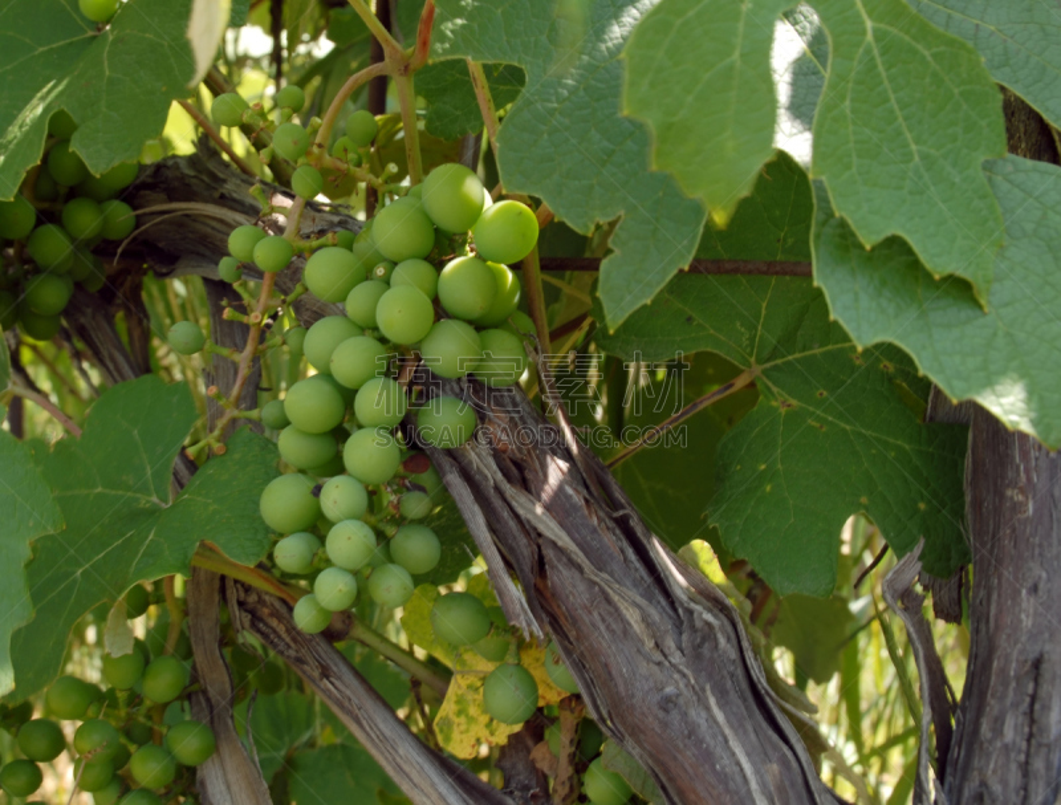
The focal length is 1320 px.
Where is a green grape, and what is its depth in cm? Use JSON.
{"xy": [452, 198], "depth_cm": 28.4}
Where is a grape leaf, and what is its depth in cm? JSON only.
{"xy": [809, 429], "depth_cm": 34.1}
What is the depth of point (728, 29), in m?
0.264
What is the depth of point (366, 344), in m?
0.289
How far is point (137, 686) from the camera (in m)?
0.347
